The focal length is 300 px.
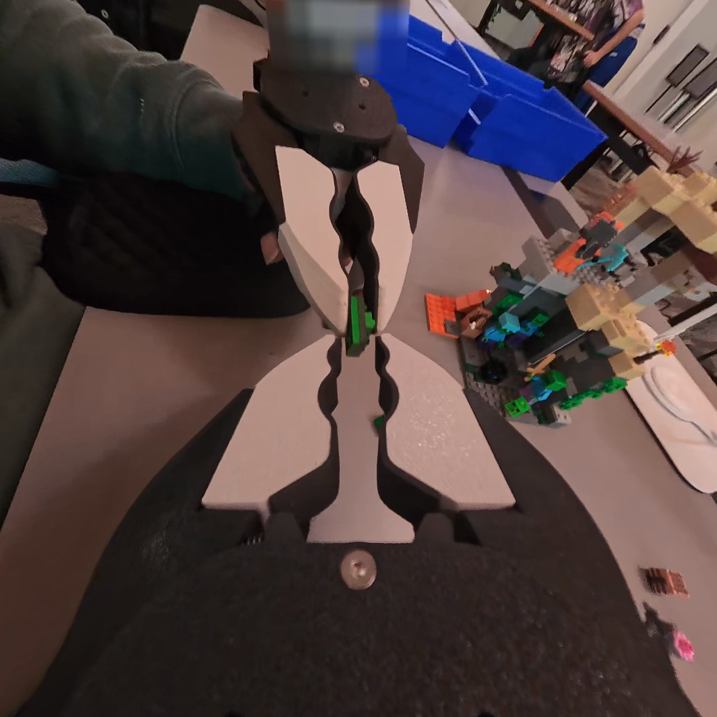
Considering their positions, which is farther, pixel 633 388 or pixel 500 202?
pixel 500 202

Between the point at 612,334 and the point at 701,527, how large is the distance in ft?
0.770

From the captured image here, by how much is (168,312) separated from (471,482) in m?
0.220

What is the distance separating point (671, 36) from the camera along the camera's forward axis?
3.245 meters

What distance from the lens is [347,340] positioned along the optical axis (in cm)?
14.0

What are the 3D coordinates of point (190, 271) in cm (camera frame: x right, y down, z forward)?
(-11.9, -6.2, 21.4)

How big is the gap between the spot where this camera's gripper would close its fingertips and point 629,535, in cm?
29.8

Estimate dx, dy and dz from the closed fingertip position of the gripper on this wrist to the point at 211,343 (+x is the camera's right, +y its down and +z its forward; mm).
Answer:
(-104, -2, 68)

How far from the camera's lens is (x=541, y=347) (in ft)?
0.964

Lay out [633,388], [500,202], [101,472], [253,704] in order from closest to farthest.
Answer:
[253,704], [101,472], [633,388], [500,202]

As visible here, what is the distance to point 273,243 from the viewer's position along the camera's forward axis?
0.154m

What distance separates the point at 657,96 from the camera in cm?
363.5

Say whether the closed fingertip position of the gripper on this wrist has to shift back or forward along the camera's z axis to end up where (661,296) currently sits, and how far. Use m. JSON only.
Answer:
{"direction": "forward", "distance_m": 0.082}

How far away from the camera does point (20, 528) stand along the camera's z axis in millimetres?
137

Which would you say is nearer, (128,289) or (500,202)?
(128,289)

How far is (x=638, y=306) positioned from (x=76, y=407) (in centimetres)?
38.8

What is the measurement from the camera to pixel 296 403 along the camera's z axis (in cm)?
8.9

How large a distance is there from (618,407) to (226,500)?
1.385 ft

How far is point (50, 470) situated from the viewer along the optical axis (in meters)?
0.150

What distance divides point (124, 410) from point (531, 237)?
32.4cm

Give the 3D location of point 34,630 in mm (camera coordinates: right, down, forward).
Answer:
(-134, 112, 124)

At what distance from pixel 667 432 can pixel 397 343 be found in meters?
0.410

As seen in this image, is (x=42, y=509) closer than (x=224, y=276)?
Yes

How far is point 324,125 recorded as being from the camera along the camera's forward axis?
0.148 m

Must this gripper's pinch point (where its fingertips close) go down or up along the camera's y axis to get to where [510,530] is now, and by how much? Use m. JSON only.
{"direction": "down", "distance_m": 0.042}

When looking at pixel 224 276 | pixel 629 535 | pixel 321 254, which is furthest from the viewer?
pixel 629 535

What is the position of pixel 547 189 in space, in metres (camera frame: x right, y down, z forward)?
(0.396, -0.354, 0.631)
